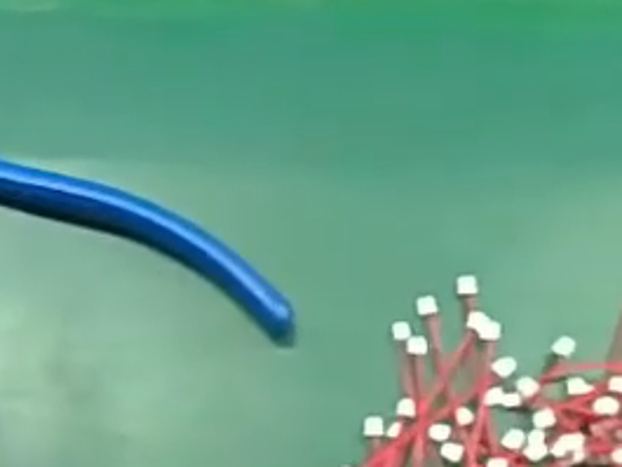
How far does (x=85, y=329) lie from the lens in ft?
1.193

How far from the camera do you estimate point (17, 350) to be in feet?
1.171

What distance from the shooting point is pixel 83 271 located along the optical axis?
1.217 ft

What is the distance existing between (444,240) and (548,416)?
0.729m

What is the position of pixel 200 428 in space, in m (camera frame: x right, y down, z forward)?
(-0.030, 0.053, 0.359)

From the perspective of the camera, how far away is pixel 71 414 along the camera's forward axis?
35.2 cm

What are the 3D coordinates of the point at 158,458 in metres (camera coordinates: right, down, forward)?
(-0.041, 0.061, 0.352)

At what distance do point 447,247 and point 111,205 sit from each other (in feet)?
2.387

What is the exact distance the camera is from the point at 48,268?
0.368m

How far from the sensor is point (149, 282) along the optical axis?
37.5 centimetres

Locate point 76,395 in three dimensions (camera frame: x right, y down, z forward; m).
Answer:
(-0.063, 0.044, 0.354)

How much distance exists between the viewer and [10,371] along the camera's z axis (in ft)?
1.165

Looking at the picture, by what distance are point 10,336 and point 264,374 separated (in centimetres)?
7.1

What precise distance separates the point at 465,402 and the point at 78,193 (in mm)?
122

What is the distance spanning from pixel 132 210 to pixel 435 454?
0.108 meters

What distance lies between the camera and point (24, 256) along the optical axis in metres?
0.368

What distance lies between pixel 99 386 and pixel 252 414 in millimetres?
43

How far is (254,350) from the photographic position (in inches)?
14.75
